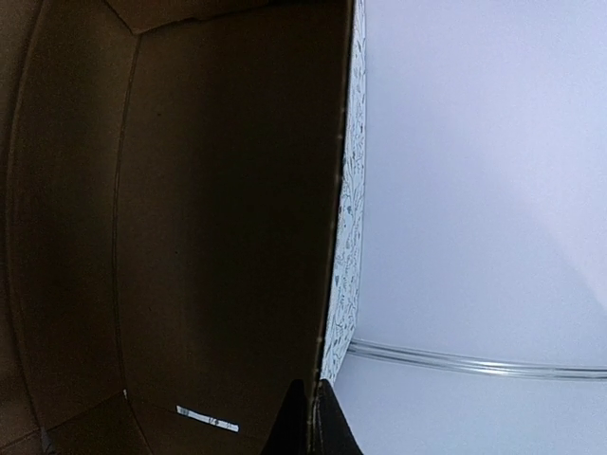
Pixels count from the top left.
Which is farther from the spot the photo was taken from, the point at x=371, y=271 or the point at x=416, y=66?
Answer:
the point at x=371, y=271
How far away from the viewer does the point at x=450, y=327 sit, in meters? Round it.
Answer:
0.71 metres
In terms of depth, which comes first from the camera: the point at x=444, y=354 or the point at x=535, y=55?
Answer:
the point at x=535, y=55
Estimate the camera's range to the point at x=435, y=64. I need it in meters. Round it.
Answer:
0.51 metres
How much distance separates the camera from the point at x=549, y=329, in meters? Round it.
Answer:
0.61 metres
